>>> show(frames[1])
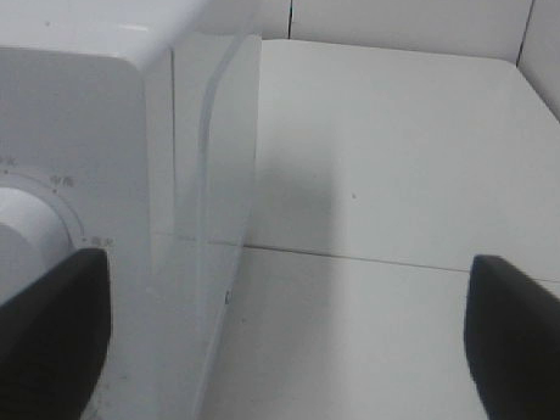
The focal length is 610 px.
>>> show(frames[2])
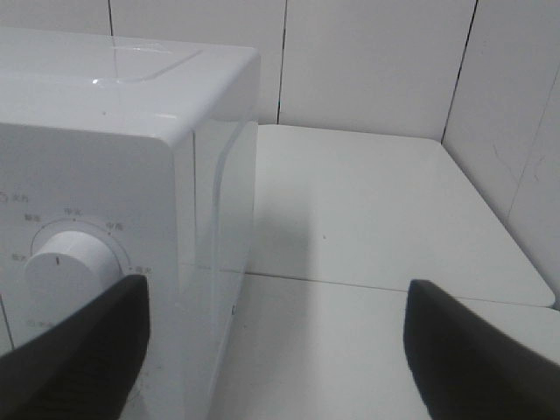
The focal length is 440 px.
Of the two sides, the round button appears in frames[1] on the left.
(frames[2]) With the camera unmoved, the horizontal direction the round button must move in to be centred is right.
